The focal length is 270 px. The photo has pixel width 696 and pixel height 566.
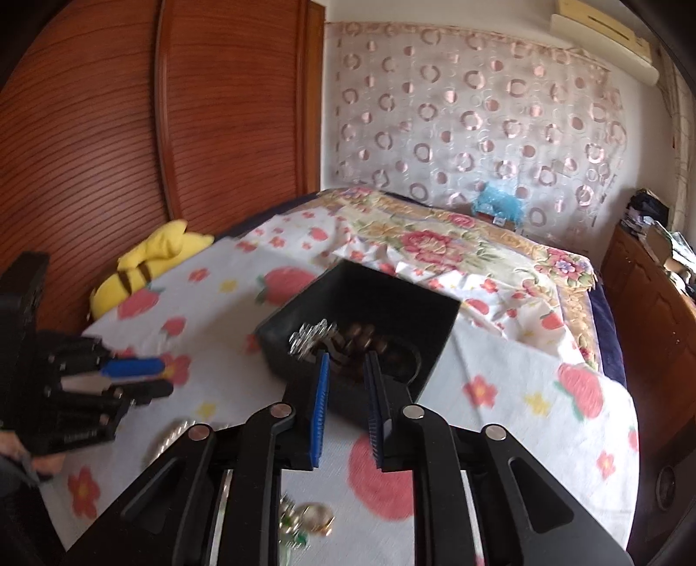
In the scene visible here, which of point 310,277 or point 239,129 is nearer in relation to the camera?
point 310,277

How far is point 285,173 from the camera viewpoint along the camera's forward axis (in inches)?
46.31

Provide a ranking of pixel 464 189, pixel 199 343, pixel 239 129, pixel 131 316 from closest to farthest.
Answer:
pixel 199 343, pixel 131 316, pixel 239 129, pixel 464 189

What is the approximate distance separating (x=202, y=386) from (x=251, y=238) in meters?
0.682

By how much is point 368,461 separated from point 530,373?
0.187m

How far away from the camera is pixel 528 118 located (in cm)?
119.6

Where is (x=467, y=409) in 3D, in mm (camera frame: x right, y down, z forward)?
(104, 100, 199)

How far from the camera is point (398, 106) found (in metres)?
1.612

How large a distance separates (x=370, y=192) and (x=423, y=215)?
12.60 inches

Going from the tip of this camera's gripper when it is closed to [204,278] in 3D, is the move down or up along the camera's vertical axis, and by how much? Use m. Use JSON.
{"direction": "up", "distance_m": 0.057}

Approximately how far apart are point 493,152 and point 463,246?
41.96 inches

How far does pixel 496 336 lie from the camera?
26.6 cm

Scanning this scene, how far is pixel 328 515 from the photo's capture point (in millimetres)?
133

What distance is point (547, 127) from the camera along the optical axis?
115.1 centimetres

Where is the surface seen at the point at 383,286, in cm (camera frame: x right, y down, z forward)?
(3.5, -0.7, 26.2)

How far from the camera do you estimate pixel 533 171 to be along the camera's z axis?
4.563 feet

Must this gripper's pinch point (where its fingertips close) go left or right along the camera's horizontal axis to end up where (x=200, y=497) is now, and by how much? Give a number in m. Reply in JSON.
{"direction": "left", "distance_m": 0.037}

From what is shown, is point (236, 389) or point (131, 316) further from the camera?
point (131, 316)

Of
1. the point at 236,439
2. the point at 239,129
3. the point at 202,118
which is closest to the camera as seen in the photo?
the point at 236,439

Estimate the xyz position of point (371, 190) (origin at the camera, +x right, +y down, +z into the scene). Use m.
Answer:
(0.134, -0.567, 1.394)

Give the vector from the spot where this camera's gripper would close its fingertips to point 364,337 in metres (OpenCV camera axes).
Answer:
(0.014, 0.000, 0.094)

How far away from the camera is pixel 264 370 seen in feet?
0.758

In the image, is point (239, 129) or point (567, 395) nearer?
point (567, 395)

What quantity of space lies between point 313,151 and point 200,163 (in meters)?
1.485

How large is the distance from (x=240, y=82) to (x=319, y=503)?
117.6 cm

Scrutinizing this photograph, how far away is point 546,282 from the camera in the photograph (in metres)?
0.851

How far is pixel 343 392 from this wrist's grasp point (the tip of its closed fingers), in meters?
0.048
